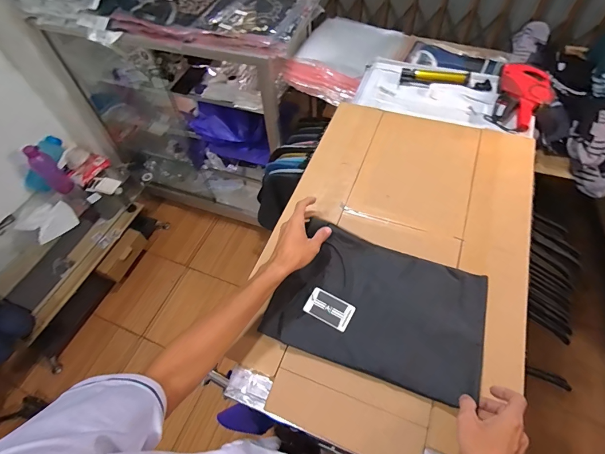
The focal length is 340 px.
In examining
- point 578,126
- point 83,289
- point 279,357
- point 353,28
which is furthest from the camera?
point 83,289

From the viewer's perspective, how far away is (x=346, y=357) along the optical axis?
594 millimetres

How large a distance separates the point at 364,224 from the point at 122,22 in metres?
1.044

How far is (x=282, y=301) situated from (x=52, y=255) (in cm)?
153.1

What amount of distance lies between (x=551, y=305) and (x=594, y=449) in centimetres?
85.5

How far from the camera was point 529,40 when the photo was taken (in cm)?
112.6

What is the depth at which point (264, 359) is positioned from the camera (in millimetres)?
602

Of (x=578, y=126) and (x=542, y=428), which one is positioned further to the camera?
(x=542, y=428)

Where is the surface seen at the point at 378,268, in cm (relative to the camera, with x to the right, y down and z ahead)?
(14.9, 8.1, 67.4)

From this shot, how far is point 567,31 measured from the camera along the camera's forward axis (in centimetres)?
172.3

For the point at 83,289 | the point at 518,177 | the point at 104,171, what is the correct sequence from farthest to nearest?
1. the point at 104,171
2. the point at 83,289
3. the point at 518,177

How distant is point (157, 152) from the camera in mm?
1939

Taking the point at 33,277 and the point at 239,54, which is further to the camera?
the point at 33,277

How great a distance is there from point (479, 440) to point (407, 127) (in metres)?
0.720

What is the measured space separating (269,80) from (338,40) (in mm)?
392

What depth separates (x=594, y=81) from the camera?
3.527ft

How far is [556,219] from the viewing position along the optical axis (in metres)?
1.549

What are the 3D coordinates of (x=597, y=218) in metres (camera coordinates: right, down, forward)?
(1.303, -0.037, 1.518)

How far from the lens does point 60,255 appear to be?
166.4 centimetres

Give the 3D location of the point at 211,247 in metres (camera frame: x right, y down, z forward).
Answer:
(-0.496, 0.111, 1.878)

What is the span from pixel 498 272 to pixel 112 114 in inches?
76.77

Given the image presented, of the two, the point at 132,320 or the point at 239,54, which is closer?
the point at 239,54

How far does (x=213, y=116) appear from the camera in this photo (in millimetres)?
1337
